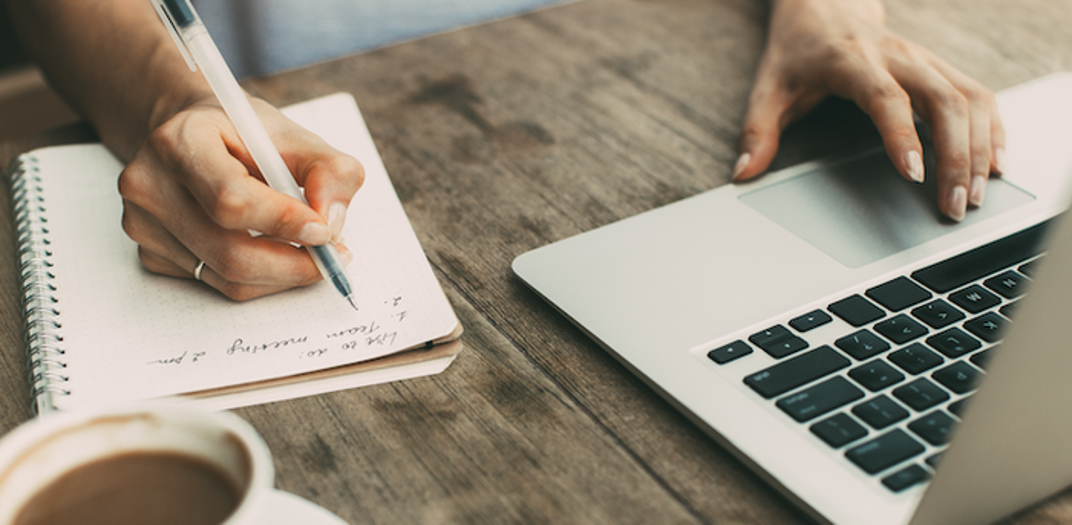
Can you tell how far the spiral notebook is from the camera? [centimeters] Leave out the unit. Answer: 40.4
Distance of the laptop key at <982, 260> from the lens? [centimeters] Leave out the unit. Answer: 41.6
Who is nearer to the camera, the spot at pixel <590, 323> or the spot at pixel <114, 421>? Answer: spot at pixel <114, 421>
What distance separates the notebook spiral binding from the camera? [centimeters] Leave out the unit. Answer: 41.5
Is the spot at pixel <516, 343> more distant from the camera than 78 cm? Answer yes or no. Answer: No.
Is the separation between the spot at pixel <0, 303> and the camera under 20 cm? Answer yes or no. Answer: No.
